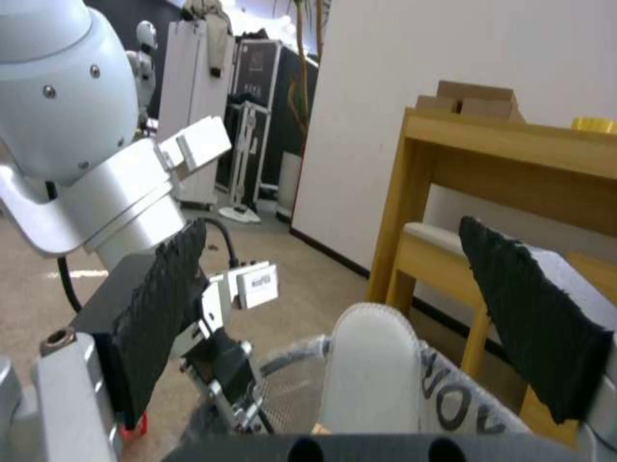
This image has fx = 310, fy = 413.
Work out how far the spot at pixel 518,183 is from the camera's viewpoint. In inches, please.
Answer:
53.7
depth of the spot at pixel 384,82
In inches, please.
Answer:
76.0
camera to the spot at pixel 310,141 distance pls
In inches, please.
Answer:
92.4
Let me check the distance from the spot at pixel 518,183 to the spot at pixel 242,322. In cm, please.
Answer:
125.6
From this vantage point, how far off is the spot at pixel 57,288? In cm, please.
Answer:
104.0
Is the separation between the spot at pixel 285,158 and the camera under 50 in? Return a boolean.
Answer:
false
